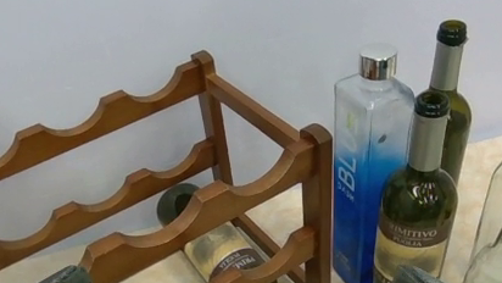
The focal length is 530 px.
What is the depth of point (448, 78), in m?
0.572
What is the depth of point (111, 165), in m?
0.740
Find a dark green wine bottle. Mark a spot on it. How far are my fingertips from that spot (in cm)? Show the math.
Where the fingertips would meet: pixel (240, 277), depth ≈ 14.9 cm
Dark green wine bottle: pixel (419, 193), depth ≈ 49.7 cm
Ahead = object depth - fingertip depth = 49.7 - 14.9 = 34.8 cm
Right of the fingertips ≈ 17.0 cm
Down from the fingertips ≈ -3.4 cm
Straight-line distance = sqrt(ahead^2 + right^2 + down^2) = sqrt(34.8^2 + 17.0^2 + (-3.4)^2) = 38.9 cm
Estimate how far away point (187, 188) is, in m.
0.721
